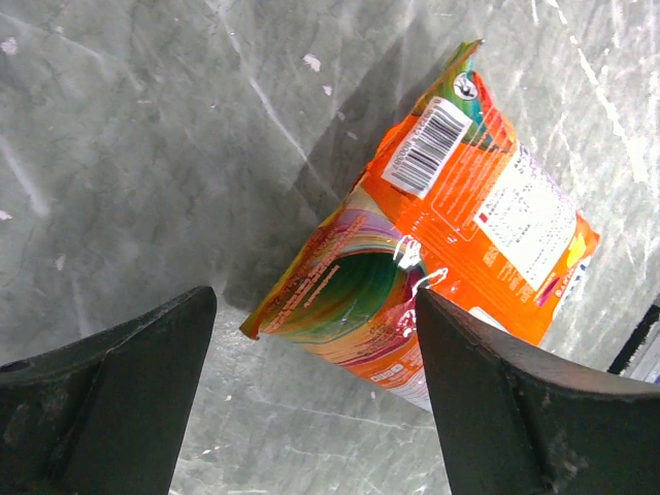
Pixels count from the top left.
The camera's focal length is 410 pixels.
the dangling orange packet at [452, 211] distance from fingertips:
56 millimeters
